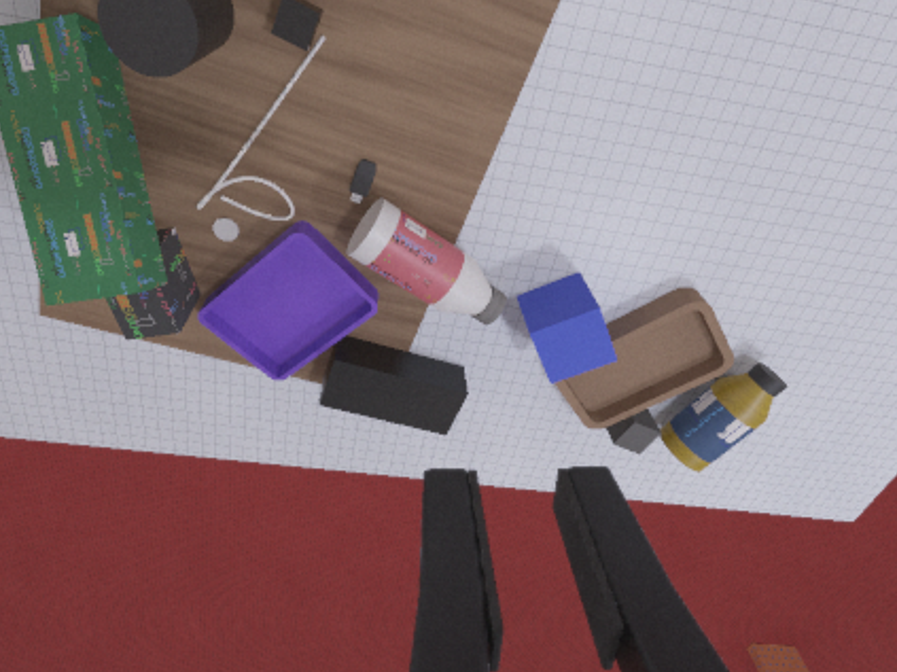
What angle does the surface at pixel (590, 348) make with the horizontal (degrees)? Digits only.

0

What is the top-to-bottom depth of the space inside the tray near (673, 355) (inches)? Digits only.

0.6

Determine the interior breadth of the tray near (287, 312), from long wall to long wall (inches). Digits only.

3.3

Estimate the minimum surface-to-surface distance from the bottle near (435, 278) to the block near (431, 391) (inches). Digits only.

2.6

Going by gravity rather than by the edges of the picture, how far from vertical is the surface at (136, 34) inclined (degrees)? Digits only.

90

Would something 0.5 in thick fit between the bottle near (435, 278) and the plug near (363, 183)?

no

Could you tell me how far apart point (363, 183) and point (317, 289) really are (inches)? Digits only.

4.0

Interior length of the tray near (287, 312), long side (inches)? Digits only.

4.4

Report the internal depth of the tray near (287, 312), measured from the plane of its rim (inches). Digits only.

0.7

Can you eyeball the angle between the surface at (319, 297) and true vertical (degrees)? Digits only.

90

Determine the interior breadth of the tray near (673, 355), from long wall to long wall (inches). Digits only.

2.9

